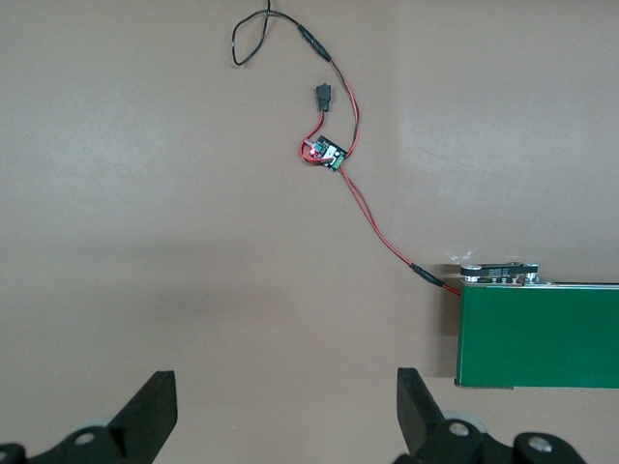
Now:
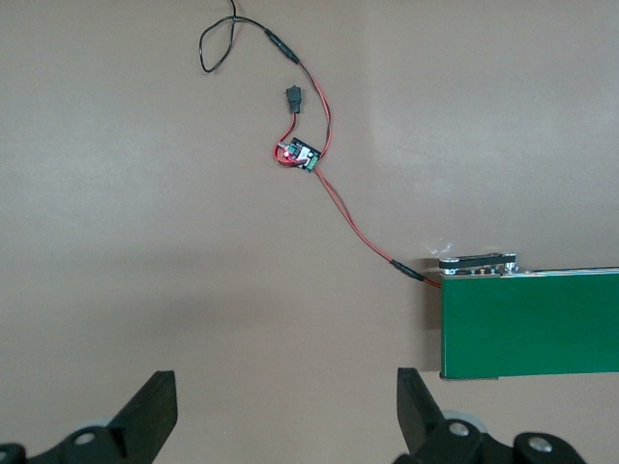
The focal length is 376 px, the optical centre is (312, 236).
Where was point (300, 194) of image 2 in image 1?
[323, 193]
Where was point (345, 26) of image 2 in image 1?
[379, 26]
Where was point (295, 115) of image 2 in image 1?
[323, 113]
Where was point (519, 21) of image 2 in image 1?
[555, 30]
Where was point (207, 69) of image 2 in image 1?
[238, 62]
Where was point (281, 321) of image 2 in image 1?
[297, 319]
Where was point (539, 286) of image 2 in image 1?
[560, 298]
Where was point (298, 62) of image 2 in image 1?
[329, 60]
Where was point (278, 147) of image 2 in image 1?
[304, 144]
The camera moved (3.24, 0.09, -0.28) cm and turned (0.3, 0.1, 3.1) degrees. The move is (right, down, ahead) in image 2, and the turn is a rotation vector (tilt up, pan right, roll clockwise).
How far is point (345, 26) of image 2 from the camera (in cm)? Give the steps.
Match in image 1: (379, 26)
Lens distortion: small
With the camera's turn undone = (379, 26) rotated by (-0.3, -0.1, -3.1) degrees = (367, 25)
Shift in x = 367 − 345 = 22 px
Pixels from centre = 367 − 312 = 55 px
Depth = (focal length × move right − pixels from centre × move ahead) ÷ shift = (376 × 3.24 − 55 × (-0.28)) ÷ 22 = (1218.24 − (-15.4)) ÷ 22 = 1233.64 ÷ 22 = 56.1 cm
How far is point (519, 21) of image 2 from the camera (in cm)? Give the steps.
Match in image 1: (555, 30)
Lens distortion: small
With the camera's turn undone = (555, 30) rotated by (-0.3, -0.1, -3.1) degrees = (542, 20)
Shift in x = 542 − 519 = 23 px
Pixels from centre = 542 − 312 = 230 px
Depth = (focal length × move right − pixels from centre × move ahead) ÷ shift = (376 × 3.24 − 230 × (-0.28)) ÷ 23 = (1218.24 − (-64.4)) ÷ 23 = 1282.64 ÷ 23 = 55.8 cm
